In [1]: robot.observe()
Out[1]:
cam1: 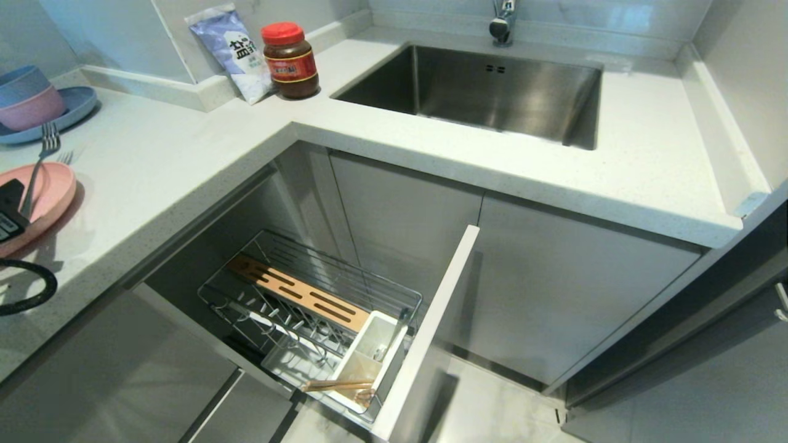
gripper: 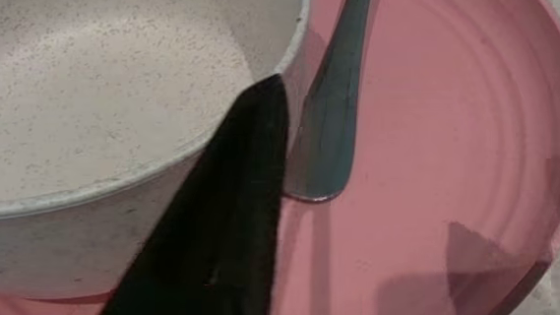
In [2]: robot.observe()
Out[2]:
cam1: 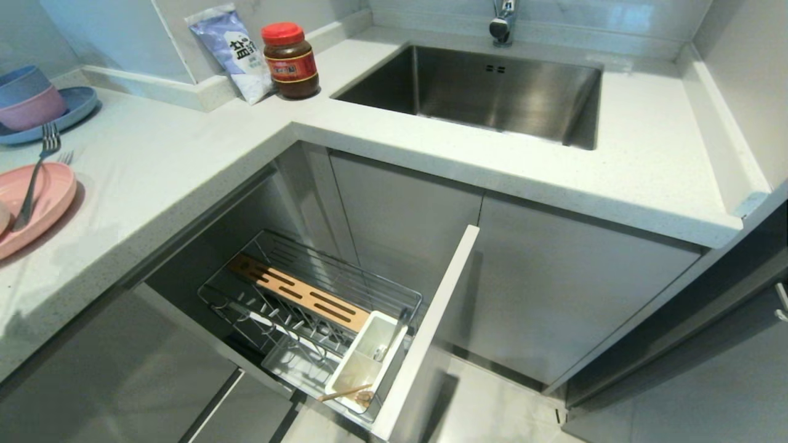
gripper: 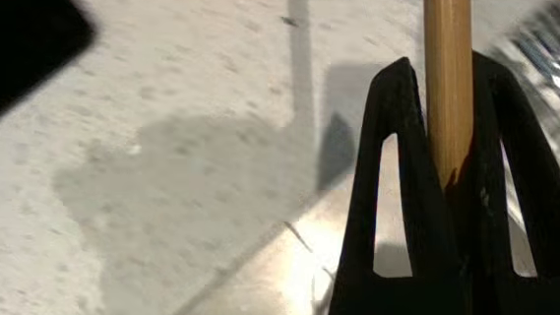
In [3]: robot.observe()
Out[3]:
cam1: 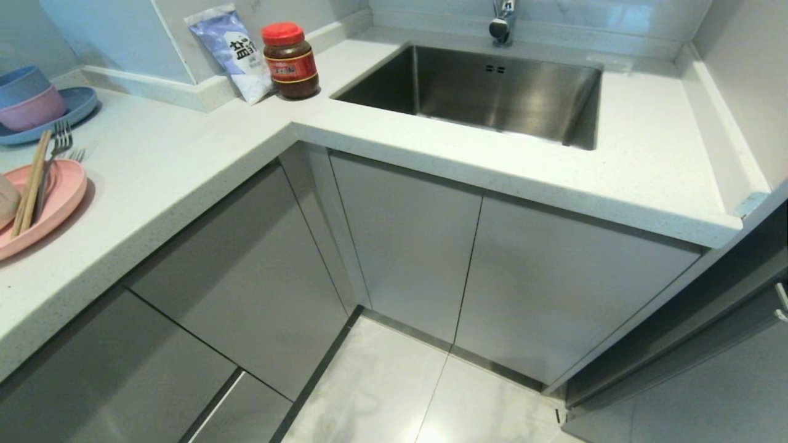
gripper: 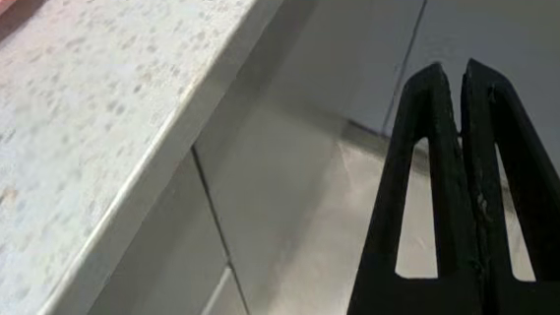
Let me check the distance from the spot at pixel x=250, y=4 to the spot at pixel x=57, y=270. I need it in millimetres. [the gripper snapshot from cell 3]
Around 152 millimeters
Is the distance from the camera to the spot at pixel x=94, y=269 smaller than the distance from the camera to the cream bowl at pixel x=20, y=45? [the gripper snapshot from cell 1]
Yes
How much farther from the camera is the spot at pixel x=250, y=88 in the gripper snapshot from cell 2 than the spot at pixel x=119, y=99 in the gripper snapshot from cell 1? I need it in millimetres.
65 millimeters
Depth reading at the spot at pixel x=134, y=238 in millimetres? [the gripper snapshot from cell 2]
Around 271 millimeters
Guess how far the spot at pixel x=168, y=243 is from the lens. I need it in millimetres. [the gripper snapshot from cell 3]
Around 468 millimeters
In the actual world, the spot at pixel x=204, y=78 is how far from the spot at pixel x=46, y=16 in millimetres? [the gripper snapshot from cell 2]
Around 66 millimeters
